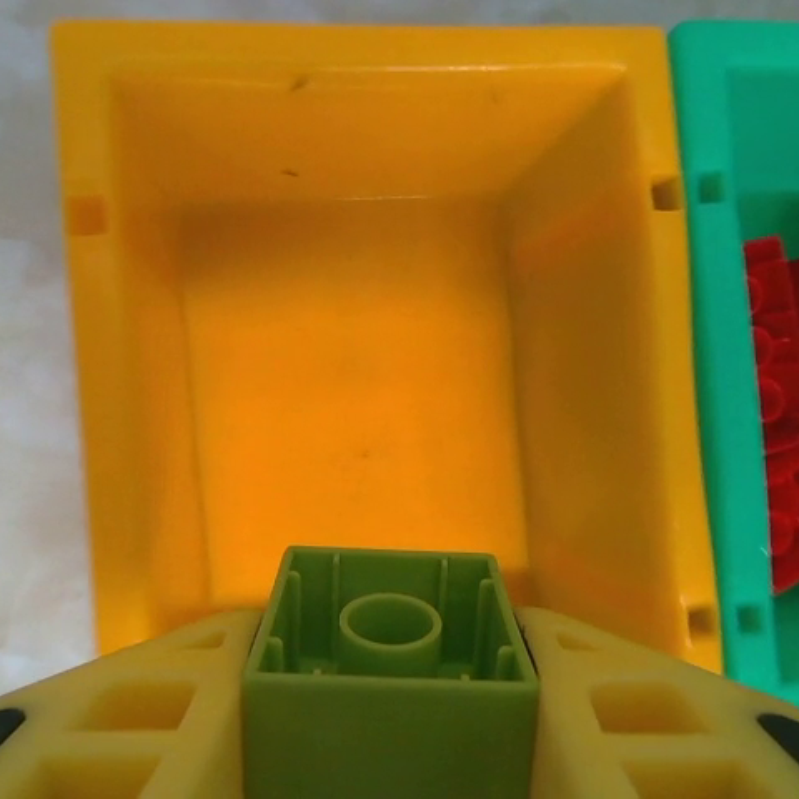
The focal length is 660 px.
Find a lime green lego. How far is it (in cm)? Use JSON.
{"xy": [392, 683], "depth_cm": 7.0}
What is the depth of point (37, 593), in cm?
18.5
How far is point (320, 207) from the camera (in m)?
0.195
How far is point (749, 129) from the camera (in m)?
0.167
